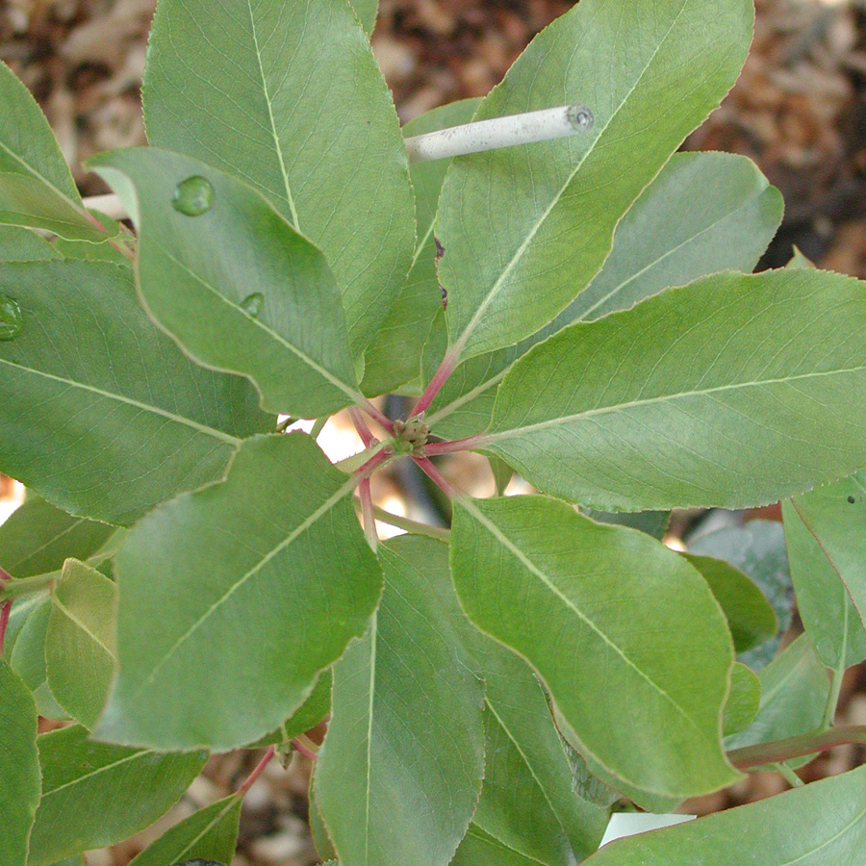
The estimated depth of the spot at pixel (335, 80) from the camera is 31.4 cm.
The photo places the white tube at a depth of 29.2 cm.
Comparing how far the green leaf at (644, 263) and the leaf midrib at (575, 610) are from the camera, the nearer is the leaf midrib.
